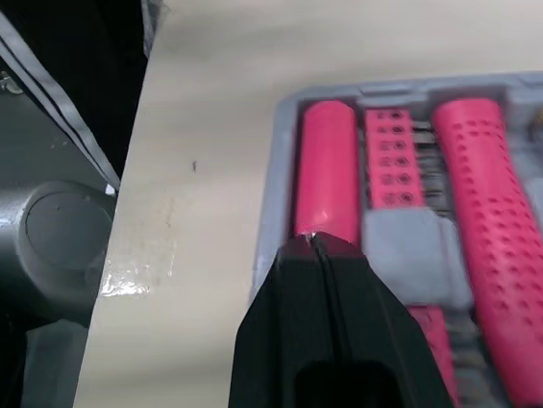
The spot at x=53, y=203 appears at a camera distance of 244 mm.
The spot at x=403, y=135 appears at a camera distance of 140 mm.
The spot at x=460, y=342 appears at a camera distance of 98 mm.
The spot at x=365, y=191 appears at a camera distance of 134 mm.
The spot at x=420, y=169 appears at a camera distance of 133 mm.
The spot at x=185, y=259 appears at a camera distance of 141 mm.
